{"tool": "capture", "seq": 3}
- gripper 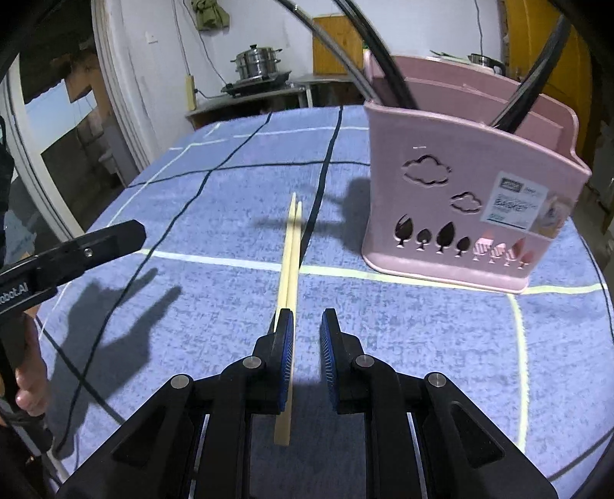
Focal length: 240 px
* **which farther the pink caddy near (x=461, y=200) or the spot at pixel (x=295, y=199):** the spot at pixel (x=295, y=199)
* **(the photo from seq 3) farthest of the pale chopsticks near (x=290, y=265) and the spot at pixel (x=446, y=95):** the pale chopsticks near (x=290, y=265)
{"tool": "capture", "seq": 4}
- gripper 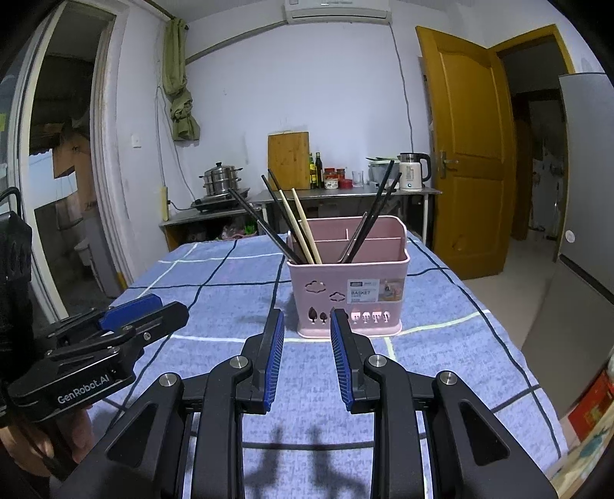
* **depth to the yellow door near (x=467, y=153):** 121 cm
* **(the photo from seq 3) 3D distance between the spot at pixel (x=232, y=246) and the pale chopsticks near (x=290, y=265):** 6 cm
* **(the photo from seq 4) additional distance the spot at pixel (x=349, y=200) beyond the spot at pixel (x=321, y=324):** 138 cm
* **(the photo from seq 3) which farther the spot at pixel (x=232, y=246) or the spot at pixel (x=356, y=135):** the spot at pixel (x=356, y=135)
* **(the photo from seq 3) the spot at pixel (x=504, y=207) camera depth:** 9 cm
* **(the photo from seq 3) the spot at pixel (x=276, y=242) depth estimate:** 19 cm
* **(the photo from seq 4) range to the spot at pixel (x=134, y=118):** 99 cm
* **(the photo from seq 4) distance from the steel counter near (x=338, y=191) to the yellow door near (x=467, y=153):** 98 cm
